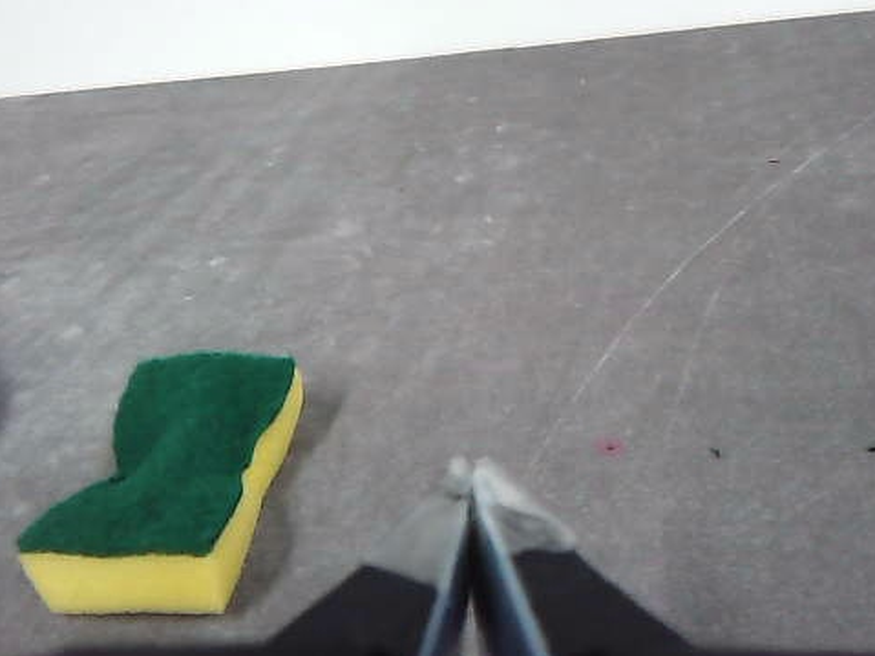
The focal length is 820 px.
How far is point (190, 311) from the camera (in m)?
0.43
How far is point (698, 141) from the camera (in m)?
0.52
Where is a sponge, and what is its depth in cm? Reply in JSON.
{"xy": [152, 539], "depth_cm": 25.6}
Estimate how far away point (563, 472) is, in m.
0.30
